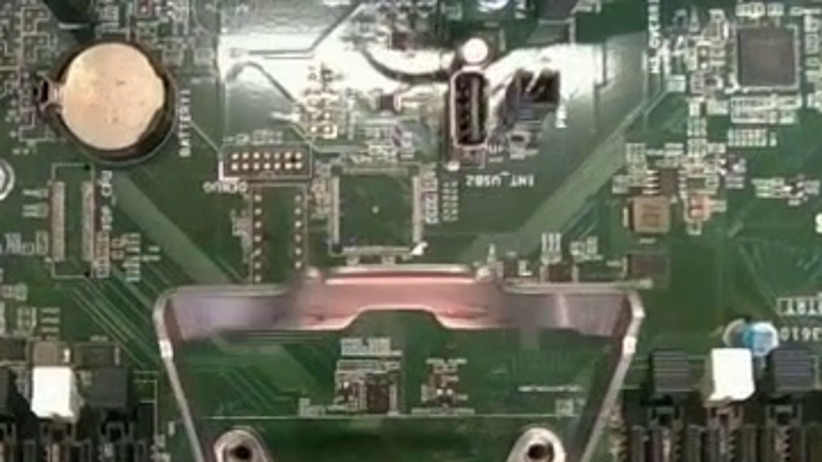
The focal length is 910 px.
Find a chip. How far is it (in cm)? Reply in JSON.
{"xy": [763, 46], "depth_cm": 16.9}
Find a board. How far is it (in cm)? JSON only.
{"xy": [734, 160], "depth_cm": 16.9}
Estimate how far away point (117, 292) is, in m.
0.169
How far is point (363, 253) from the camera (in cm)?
16.9
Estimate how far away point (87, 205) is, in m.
0.170
